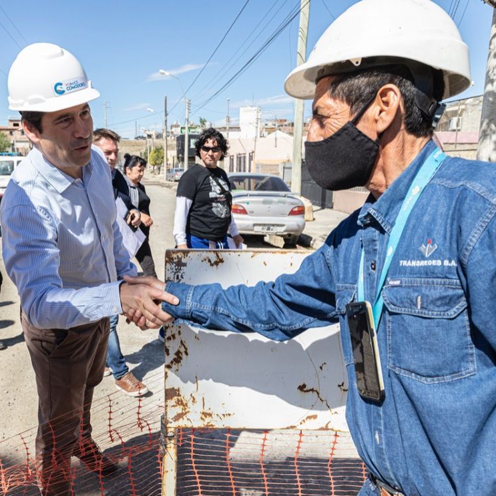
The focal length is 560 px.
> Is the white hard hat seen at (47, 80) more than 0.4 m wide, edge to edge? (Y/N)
N.
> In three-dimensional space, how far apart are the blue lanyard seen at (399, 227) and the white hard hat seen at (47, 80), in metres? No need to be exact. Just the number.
1.0
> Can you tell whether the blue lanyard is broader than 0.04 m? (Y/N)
N.
